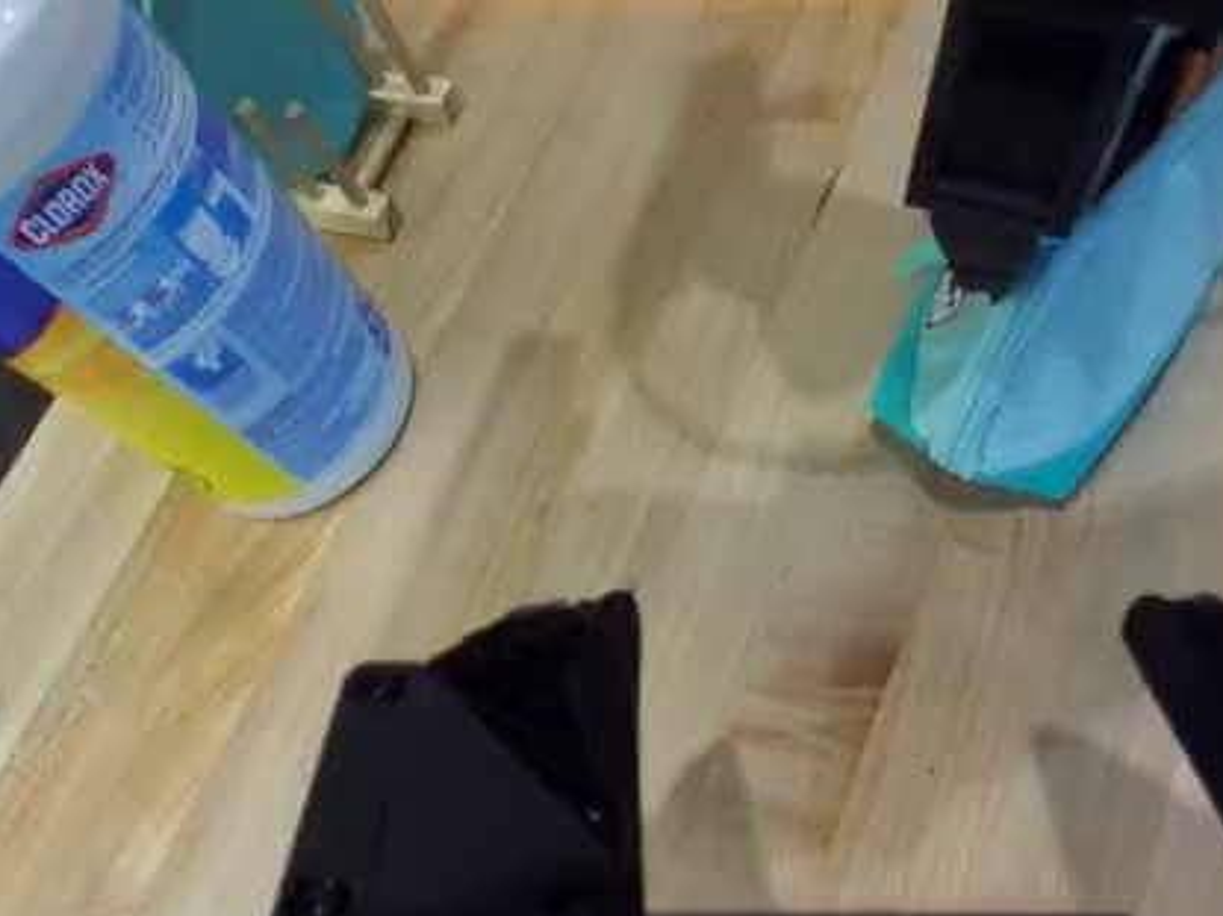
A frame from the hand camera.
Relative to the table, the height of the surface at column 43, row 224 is 0.18 m.
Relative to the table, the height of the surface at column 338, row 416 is 0.04 m.
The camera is 0.36 m above the table.
